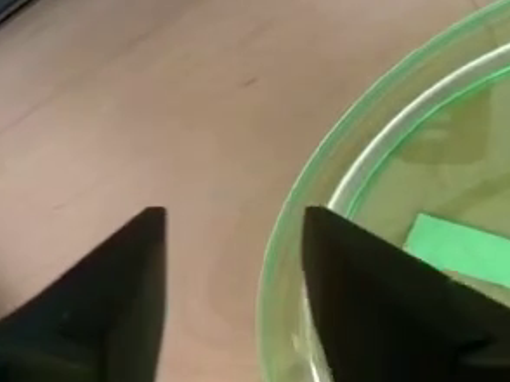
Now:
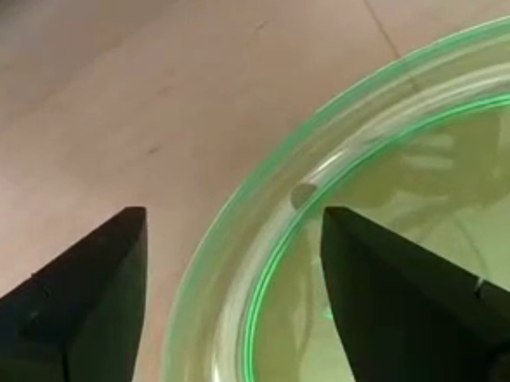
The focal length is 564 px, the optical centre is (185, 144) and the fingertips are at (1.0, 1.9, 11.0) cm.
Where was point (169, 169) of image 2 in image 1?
[266, 100]
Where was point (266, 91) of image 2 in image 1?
[355, 33]
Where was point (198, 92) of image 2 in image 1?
[295, 31]
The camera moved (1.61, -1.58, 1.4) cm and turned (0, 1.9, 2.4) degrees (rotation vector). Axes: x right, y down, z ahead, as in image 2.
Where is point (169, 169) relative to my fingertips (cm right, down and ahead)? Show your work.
Match in image 1: (266, 100)
Lens distortion: small
With the camera's turn undone = (266, 100) rotated by (0, -1.9, -2.4) degrees = (245, 97)
Parallax in x = 245 - 169 = 76 px
Pixels from centre = 245 - 185 = 60 px
Depth = (focal length · move right - pixels from centre · move ahead) / parallax = (564 · 1.61 - 60 · 1.4) / 76 = (908.04 - 84) / 76 = 824.04 / 76 = 10.8 cm
Right of the camera = (x - centre x) · depth / focal length = (169 - 185) · 10.8 / 564 = -0.3 cm
Down from the camera = (y - centre y) · depth / focal length = (169 - 144) · 10.8 / 564 = 0.5 cm
From the fingertips = (right, down, depth) - fingertips = (-0.3, 0.5, 10.8) - (1.0, 1.9, 11.0) = (-1.3, -1.4, -0.2) cm
Between the fingers? maybe
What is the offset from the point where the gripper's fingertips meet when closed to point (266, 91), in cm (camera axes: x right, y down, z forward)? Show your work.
Match in image 1: (355, 33)
Lens distortion: small
With the camera's turn undone = (355, 33) rotated by (0, -1.9, -2.4) degrees = (330, 27)
Parallax in x = 330 - 266 = 64 px
Pixels from centre = 330 - 185 = 145 px
Depth = (focal length · move right - pixels from centre · move ahead) / parallax = (564 · 1.61 - 145 · 1.4) / 64 = (908.04 - 203) / 64 = 705.04 / 64 = 11.0 cm
Right of the camera = (x - centre x) · depth / focal length = (266 - 185) · 11.0 / 564 = 1.6 cm
Down from the camera = (y - centre y) · depth / focal length = (91 - 144) · 11.0 / 564 = -1.0 cm
From the fingertips = (right, down, depth) - fingertips = (1.6, -1.0, 11.0) - (1.0, 1.9, 11.0) = (0.6, -2.9, 0.0) cm
Between the fingers? no
